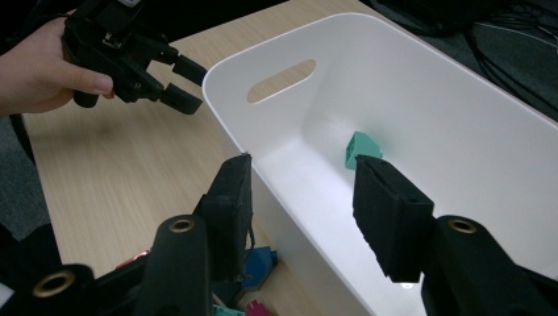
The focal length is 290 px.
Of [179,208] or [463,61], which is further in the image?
[463,61]

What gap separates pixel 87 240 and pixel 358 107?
1.062ft

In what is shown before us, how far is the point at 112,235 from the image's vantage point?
11.63 inches

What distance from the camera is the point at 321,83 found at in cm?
32.1

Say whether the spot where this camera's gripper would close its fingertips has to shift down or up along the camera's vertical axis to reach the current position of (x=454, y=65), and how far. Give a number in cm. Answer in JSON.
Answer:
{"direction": "up", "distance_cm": 8.0}

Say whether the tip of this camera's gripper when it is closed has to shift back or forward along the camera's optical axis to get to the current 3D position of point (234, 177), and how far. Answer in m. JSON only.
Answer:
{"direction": "back", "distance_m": 0.028}

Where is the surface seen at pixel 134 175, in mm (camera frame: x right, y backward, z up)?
(-169, -335, -21)

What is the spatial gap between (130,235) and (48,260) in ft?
0.456

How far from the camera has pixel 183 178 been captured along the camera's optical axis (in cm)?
33.4

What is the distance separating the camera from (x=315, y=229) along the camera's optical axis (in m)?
0.297

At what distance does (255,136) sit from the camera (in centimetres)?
31.8

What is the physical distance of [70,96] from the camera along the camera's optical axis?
1.006 ft

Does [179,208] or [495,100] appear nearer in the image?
[495,100]

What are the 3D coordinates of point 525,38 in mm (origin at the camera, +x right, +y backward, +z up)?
(1404, -1614, 675)

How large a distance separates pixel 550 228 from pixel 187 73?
379mm

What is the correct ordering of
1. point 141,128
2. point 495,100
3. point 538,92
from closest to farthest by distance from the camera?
point 495,100 < point 141,128 < point 538,92

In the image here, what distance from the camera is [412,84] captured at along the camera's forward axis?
0.265 m

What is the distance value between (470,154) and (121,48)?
34.3 centimetres

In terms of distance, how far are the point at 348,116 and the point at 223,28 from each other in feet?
0.996

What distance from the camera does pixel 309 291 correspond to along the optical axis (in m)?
0.253

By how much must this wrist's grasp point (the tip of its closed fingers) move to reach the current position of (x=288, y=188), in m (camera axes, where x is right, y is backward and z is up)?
(0.003, -0.210, -0.028)

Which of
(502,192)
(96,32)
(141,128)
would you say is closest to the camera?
(502,192)

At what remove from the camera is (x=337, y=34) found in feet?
0.916

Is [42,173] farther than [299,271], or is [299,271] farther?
[42,173]

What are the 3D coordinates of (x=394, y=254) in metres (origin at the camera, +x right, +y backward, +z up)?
(0.030, -0.074, -0.025)

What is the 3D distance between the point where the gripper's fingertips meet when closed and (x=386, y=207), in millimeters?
42

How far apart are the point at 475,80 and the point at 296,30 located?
14.9 centimetres
